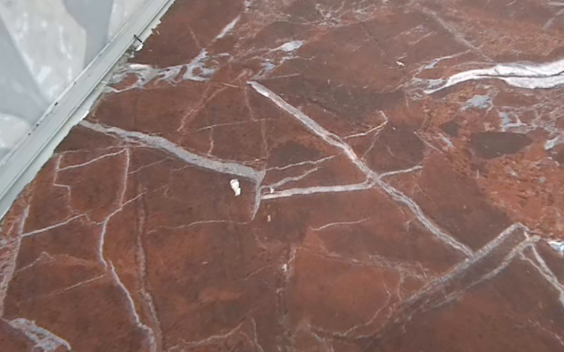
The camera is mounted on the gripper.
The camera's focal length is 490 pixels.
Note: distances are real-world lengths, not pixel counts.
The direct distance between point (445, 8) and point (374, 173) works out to 11.7 cm.
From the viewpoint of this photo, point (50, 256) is 22.4 cm away.
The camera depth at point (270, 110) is 24.8 cm.
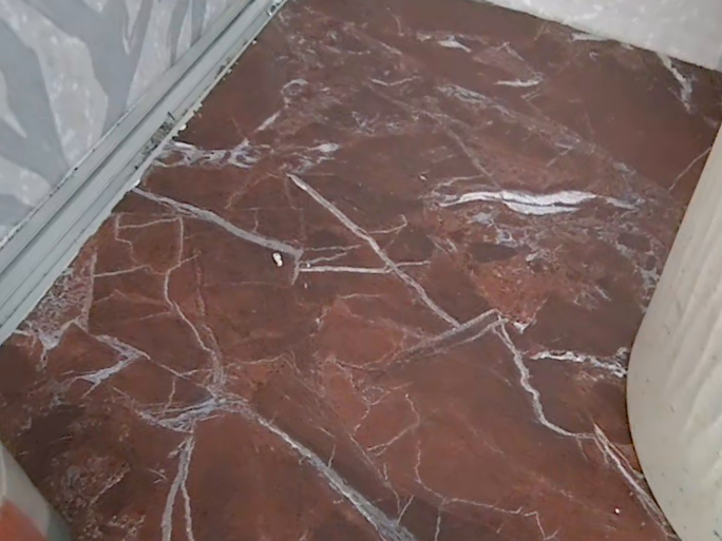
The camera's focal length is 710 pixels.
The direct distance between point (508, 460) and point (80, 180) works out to 33.7 cm.
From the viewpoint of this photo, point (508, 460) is 32.8 cm away.
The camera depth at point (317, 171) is 44.7 cm.
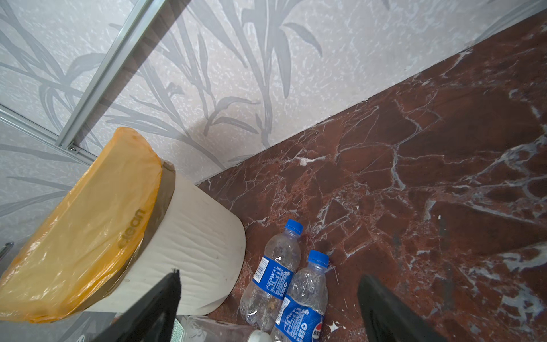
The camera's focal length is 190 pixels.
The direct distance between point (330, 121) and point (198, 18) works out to 34.4 cm.
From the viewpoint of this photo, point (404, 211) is 27.8 cm away.
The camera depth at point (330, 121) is 46.7 cm.
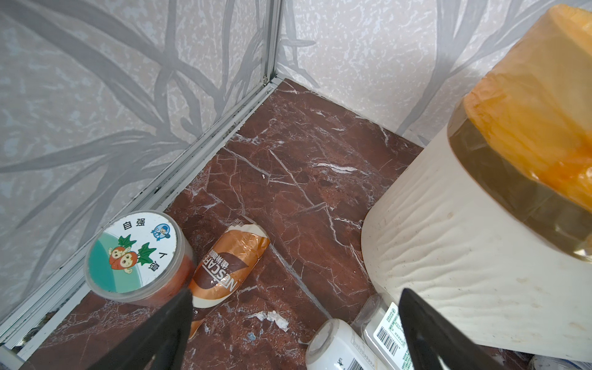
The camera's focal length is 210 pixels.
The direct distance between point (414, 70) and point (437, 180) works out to 35.8 cm.
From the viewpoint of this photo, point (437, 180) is 20.2 cm away.
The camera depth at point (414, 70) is 45.0 cm.
